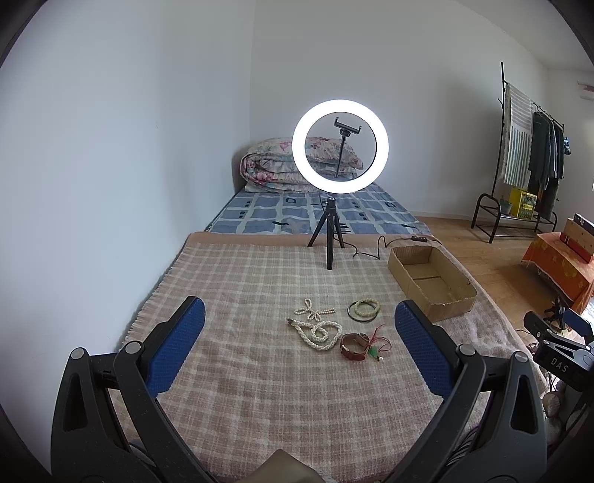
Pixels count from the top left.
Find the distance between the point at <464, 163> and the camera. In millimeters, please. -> 1712 millimetres
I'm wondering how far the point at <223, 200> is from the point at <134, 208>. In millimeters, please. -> 720 millimetres
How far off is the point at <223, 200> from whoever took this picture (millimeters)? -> 1162 millimetres
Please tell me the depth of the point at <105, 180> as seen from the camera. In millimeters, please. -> 334 millimetres
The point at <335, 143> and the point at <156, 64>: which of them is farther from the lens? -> The point at <335, 143>
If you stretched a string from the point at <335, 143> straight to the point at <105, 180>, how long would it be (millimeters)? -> 1225 millimetres
